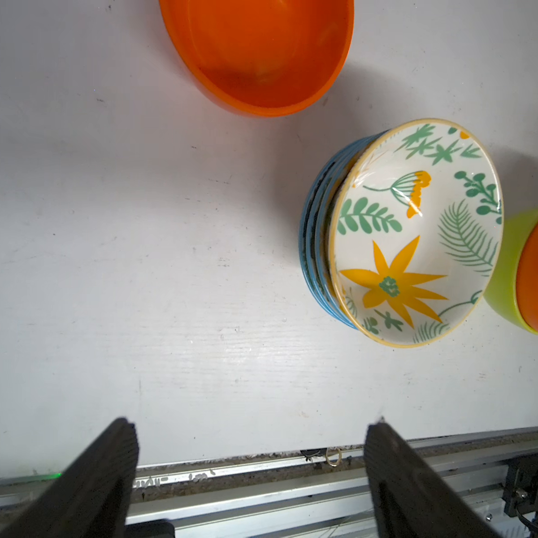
* **fingertip aim correction toward the glossy orange round bowl near (263, 53):** right: 7mm, up: 115mm
* **the lime green bowl near (499, 294) left/right of gripper:** right
* **TCP advance needed to reach the lime green bowl near (499, 294):** 165mm
* **depth at the glossy orange round bowl near (263, 53):** 208mm
